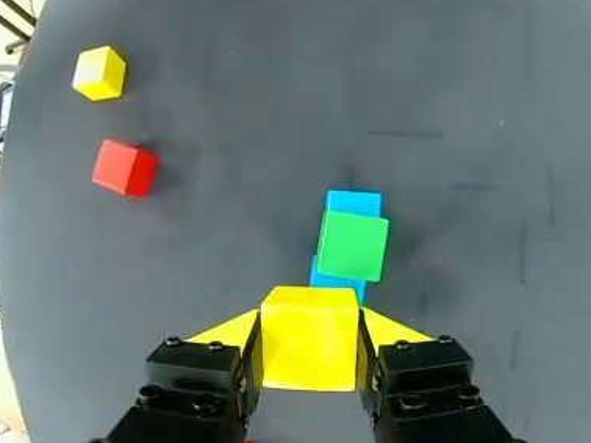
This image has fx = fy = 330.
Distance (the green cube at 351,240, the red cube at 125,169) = 14.2 cm
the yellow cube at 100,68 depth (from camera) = 18.4 cm
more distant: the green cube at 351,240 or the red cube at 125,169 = the red cube
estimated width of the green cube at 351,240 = 3.0 cm
